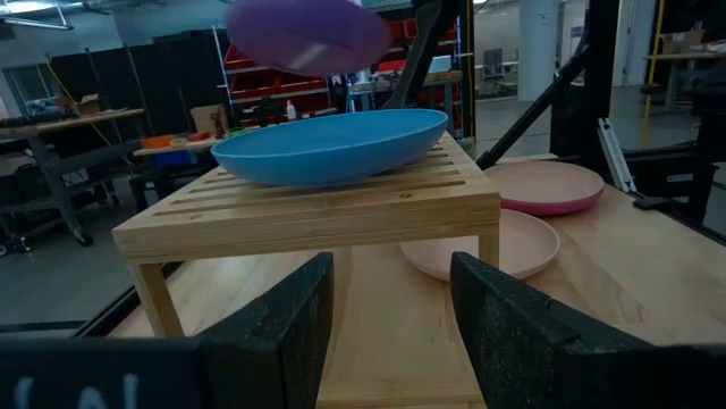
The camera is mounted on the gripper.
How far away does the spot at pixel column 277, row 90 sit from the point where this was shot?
about 3.10 meters
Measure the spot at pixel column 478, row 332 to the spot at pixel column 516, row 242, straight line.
about 0.47 meters
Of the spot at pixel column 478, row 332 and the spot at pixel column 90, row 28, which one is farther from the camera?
the spot at pixel column 90, row 28
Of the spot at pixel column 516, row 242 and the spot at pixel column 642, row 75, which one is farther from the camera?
the spot at pixel column 642, row 75
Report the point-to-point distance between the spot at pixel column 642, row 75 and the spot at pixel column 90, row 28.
about 6.91 meters
